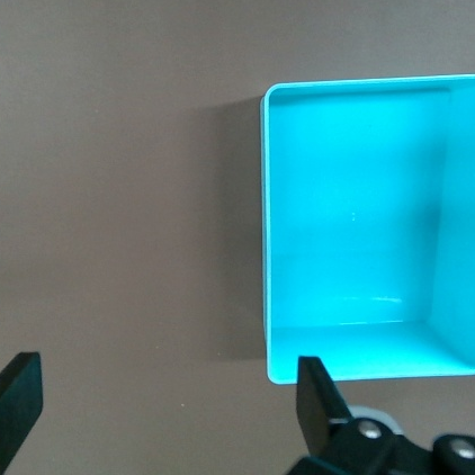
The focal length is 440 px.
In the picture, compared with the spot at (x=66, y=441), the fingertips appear higher.
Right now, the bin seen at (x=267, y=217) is 29 cm from the gripper tips.
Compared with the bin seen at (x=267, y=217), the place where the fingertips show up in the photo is lower.
